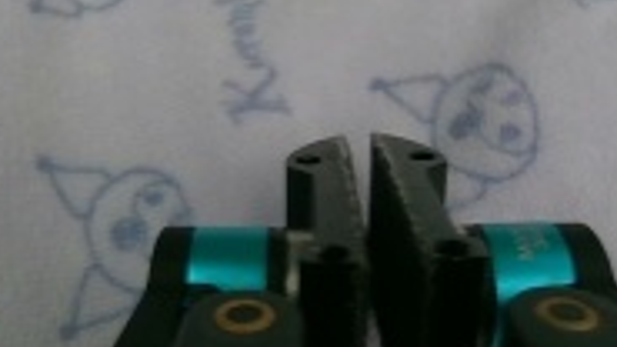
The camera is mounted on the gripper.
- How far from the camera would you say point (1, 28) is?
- The depth is 160 mm.
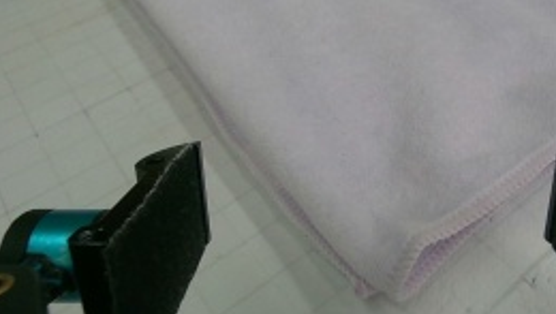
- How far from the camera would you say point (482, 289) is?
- The depth is 159 mm.
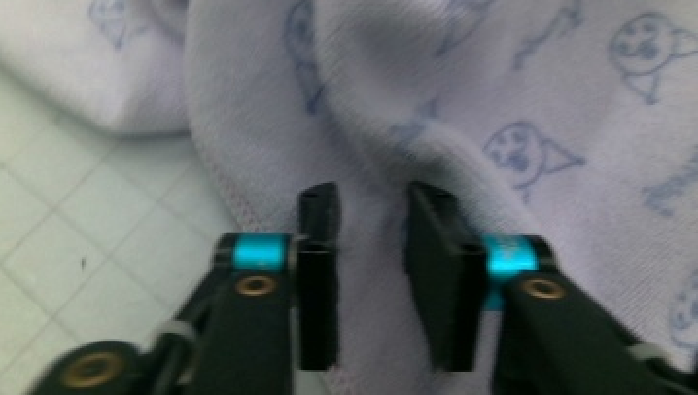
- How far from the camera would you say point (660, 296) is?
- The depth is 93 mm.
